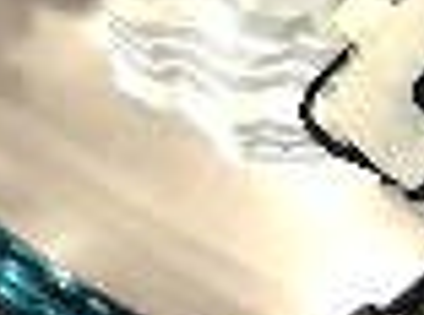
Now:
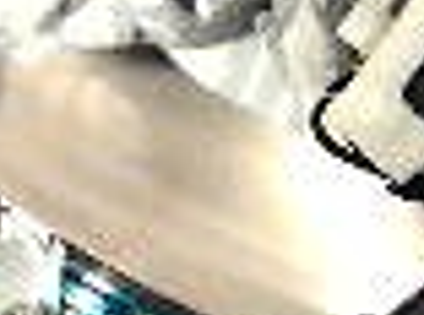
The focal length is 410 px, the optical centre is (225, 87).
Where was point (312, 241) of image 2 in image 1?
[195, 203]
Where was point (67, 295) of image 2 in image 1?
out of view
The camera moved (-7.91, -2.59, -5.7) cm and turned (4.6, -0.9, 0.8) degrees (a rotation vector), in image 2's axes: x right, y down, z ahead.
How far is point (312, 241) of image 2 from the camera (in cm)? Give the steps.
In image 1: (195, 203)
Lens distortion: too large to triangulate
Estimated depth ≈ 29.5 cm
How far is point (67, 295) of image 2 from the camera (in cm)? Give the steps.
In image 1: out of view, so can't triangulate
Estimated depth ≈ 50.2 cm
